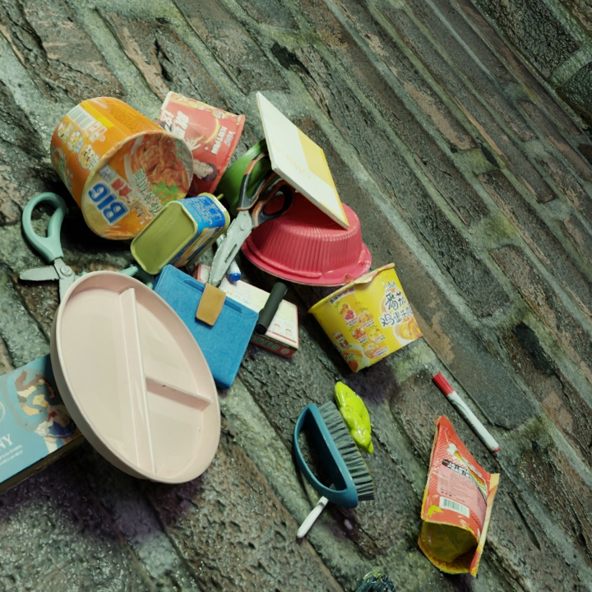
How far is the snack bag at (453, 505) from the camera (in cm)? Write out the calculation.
Edges: (442, 415), (475, 575)
True size across the view: about 21.7 cm
Apparent size = sqrt((475 - 442)^2 + (575 - 415)^2) = 163 px
Focal length: about 750 px
Depth = focal length * true size / apparent size = 750 * 21.7 / 163 = 99.8 cm
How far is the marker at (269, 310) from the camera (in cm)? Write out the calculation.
Edges: (284, 281), (256, 333)
True size across the view: about 7.8 cm
Apparent size = sqrt((284 - 256)^2 + (333 - 281)^2) = 59 px
Depth = focal length * true size / apparent size = 750 * 7.8 / 59 = 99.2 cm
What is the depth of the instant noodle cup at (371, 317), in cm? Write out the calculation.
Edges: (309, 312), (394, 264)
True size across the view: about 13.6 cm
Apparent size = sqrt((394 - 309)^2 + (312 - 264)^2) = 98 px
Depth = focal length * true size / apparent size = 750 * 13.6 / 98 = 104.1 cm
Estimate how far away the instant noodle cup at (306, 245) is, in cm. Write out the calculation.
Edges: (241, 249), (369, 249)
True size across the view: about 18.0 cm
Apparent size = 369 - 241 = 128 px
Depth = focal length * true size / apparent size = 750 * 18.0 / 128 = 105.5 cm
